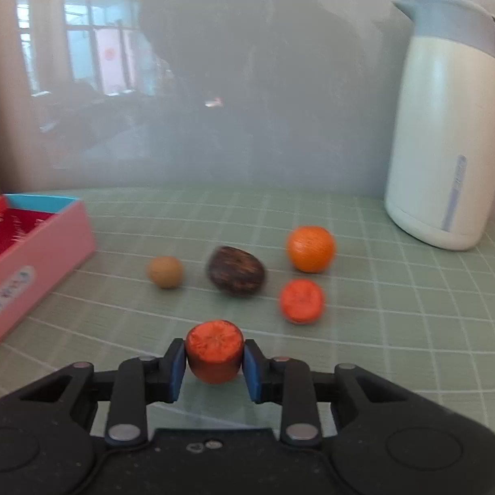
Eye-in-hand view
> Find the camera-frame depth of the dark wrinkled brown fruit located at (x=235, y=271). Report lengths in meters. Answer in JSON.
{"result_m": 0.22}
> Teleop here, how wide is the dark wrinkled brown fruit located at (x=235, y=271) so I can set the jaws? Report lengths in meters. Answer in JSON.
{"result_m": 0.04}
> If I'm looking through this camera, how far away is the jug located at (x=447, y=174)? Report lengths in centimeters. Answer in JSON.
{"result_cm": 21}
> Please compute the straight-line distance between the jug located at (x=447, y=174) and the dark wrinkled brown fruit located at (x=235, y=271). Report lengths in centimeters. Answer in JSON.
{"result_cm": 22}
